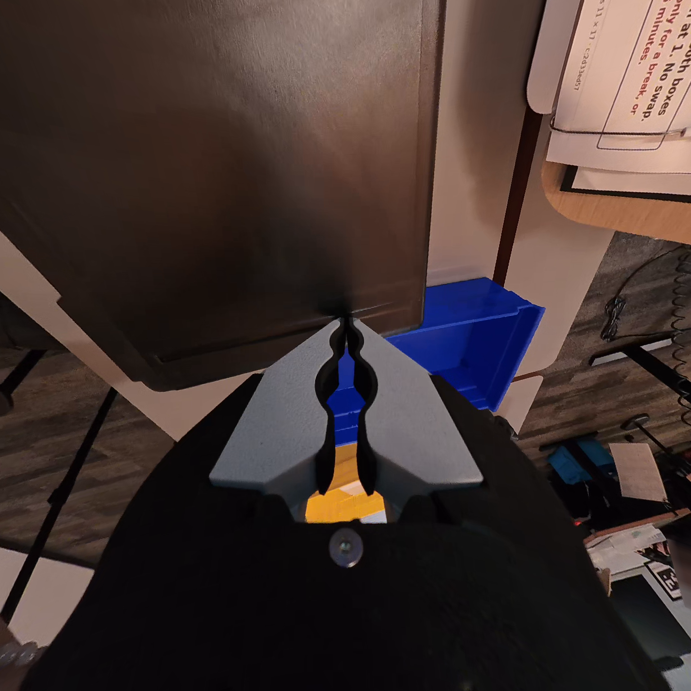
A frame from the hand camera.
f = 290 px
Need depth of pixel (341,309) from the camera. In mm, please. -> 148 millimetres
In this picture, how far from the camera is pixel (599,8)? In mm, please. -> 168 millimetres
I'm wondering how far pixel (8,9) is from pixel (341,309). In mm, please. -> 128 millimetres
